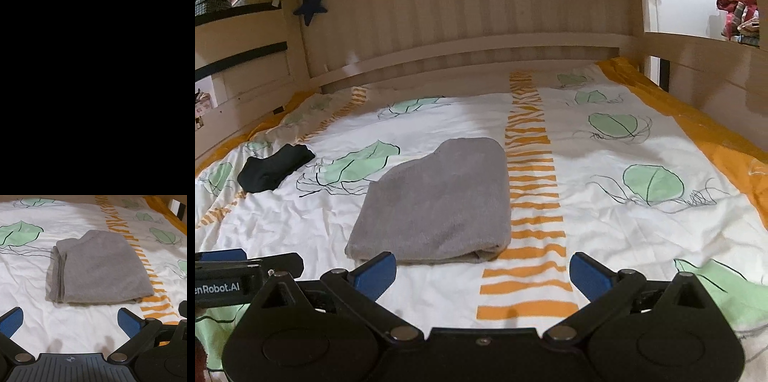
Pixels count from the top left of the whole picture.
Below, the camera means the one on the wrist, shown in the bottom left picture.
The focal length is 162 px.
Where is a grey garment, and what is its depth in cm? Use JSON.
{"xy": [98, 268], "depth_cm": 32.6}
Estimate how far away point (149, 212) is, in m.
0.892
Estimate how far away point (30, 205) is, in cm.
83.0
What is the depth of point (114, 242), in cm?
39.5
